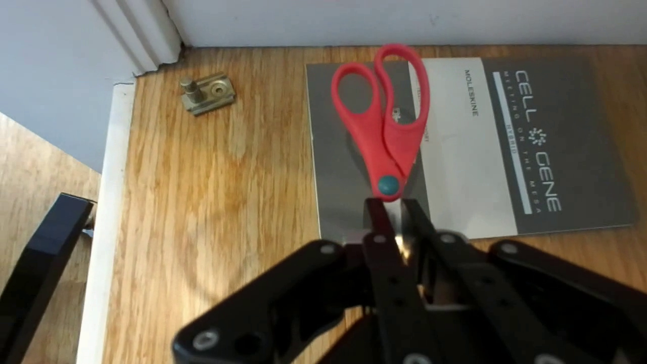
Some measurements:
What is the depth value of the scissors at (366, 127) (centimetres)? 18.5 centimetres.
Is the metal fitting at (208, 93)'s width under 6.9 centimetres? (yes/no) Yes.
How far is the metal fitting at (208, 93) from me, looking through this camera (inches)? 10.0 inches.
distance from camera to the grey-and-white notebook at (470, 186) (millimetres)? 246 millimetres.
